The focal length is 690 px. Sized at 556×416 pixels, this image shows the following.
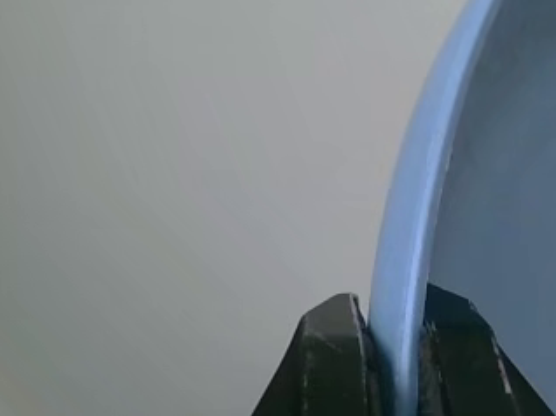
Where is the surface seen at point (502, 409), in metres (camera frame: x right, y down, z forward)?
(0.022, 0.020, 0.066)

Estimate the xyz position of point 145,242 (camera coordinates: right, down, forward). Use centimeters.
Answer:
(-15.8, 4.2, 83.8)

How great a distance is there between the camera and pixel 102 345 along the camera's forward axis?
88.7 centimetres

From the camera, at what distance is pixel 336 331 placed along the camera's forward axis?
7.7 cm

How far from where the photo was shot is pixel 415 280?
0.250 feet

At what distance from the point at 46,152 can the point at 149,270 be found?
0.627ft

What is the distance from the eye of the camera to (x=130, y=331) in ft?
2.854

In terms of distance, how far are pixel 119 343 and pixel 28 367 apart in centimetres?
15.8

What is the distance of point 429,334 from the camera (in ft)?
0.245

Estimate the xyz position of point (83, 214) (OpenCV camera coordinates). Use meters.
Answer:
(-0.239, 0.009, 0.859)

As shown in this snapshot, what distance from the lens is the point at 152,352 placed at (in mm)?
866

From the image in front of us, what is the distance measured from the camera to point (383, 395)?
0.239 ft

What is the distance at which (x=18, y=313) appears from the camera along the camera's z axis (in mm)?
922

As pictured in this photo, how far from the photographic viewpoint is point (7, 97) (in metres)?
0.867
